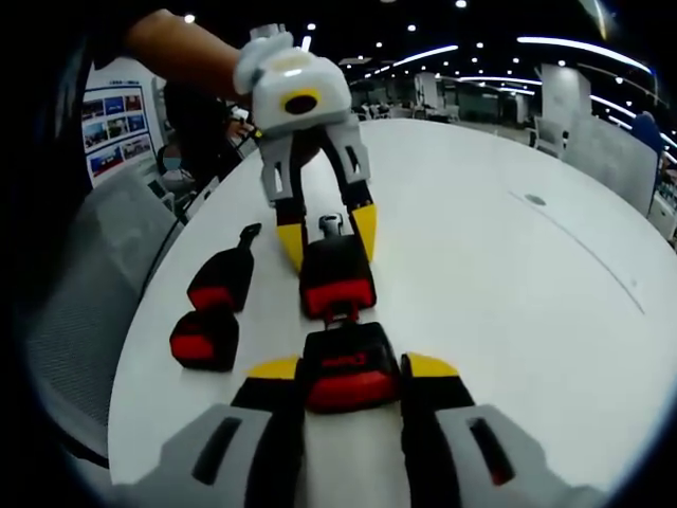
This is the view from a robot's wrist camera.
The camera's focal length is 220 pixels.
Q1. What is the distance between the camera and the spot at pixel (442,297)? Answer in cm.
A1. 16 centimetres

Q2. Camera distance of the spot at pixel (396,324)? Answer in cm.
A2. 15 centimetres

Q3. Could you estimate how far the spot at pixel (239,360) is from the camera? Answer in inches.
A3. 5 inches

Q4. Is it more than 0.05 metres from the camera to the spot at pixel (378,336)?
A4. yes

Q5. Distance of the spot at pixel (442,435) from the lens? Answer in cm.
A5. 4 centimetres

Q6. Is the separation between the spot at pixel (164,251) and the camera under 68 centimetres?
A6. yes

